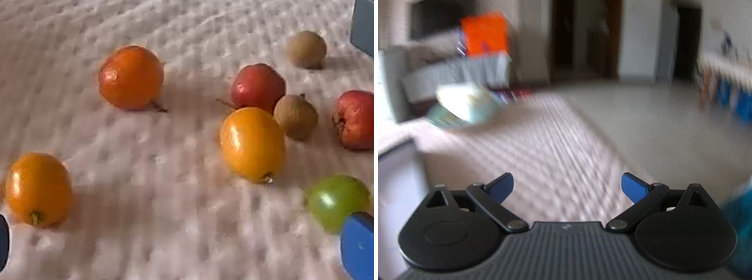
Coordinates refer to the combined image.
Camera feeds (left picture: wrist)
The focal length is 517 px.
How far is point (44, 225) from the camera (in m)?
0.22
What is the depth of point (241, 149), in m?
0.24
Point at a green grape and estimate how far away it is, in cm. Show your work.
Pixel: (337, 200)
Edge pixels: (315, 219), (359, 180)
Size in pixels = √((359 - 315)² + (219 - 180)²) = 59 px
Physical size ≈ 2.7 cm
Depth = focal length × physical size / size in pixels = 517 × 2.7 / 59 = 23.7 cm
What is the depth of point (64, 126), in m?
0.29
